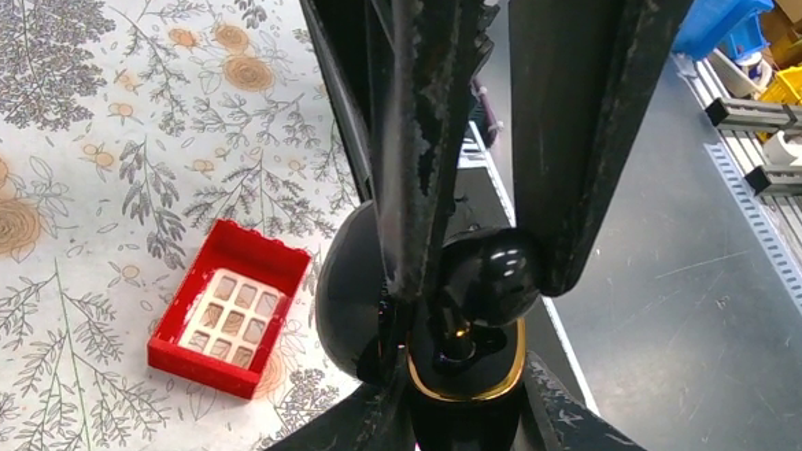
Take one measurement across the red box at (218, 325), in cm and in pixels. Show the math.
Real size ≈ 10.2 cm
Opposite edges: (196, 380), (258, 233)
Size in the image = √((258 - 196)² + (380 - 233)²) = 160 px
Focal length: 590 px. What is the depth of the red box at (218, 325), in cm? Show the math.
Depth = focal length × real size / size in the image = 590 × 10.2 / 160 = 37.6 cm
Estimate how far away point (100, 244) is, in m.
0.372
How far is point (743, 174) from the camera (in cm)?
75.5
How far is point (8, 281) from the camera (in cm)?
34.1
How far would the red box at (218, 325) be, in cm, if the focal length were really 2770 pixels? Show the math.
Depth = focal length × real size / size in the image = 2770 × 10.2 / 160 = 176.6 cm
